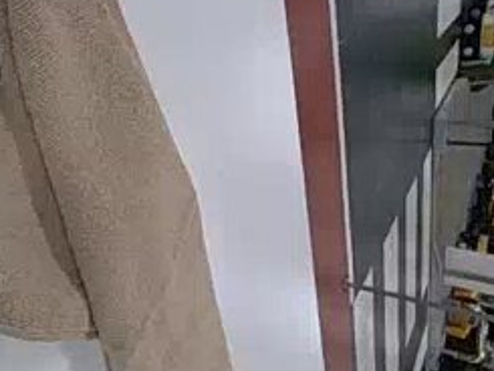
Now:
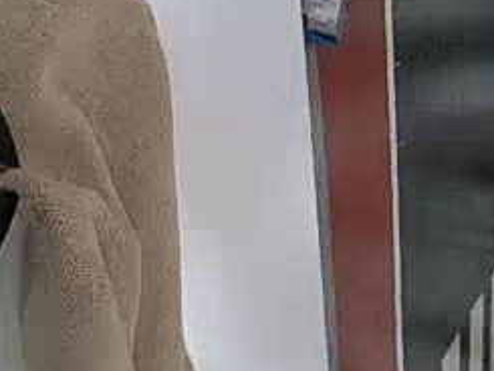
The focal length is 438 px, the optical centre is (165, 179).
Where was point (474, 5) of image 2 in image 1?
out of view
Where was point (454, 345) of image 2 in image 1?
[393, 230]
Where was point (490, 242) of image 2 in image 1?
[422, 132]
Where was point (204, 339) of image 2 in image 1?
[203, 177]
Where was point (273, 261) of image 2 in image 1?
[255, 106]
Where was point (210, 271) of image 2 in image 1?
[202, 110]
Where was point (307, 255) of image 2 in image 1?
[283, 104]
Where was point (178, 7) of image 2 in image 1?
out of view
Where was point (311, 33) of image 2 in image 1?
out of view
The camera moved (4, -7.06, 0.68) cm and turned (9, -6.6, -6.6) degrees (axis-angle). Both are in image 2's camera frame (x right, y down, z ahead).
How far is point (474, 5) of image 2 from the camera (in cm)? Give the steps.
Same point in image 1: out of view, so can't triangulate
Estimated depth ≈ 390.9 cm
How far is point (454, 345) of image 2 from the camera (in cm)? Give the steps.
Same point in image 1: (393, 230)
Lens distortion: small
Corrected for the turn = (393, 230) rotated by (-9, 6.6, 6.6) degrees = (459, 340)
Shift in x = 459 − 454 = 5 px, too small to triangulate
Estimated depth ≈ 399.5 cm
